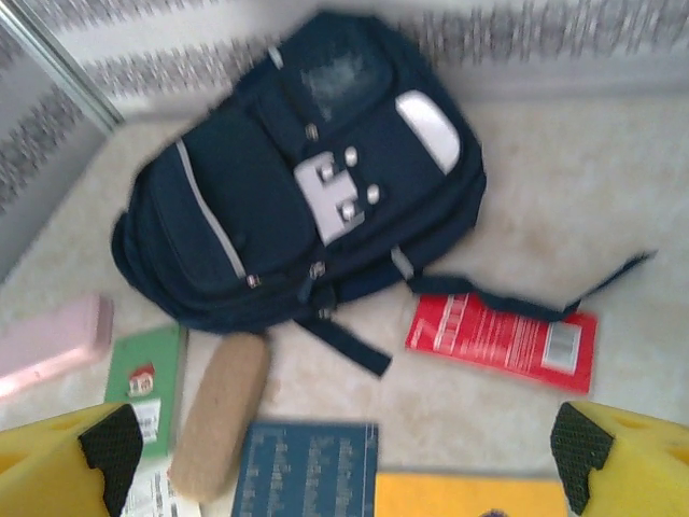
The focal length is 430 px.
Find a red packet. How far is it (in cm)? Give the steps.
Position in the image: (501, 339)
Edge pixels: (412, 324), (593, 355)
Size in pixels = √((593 - 412)² + (355 - 324)²) = 184 px
Physical size ≈ 16.1 cm
Depth = focal length · physical size / size in pixels = 430 · 16.1 / 184 = 37.6 cm
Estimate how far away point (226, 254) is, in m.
0.461
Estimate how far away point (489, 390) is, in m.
0.379
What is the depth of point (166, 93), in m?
0.779
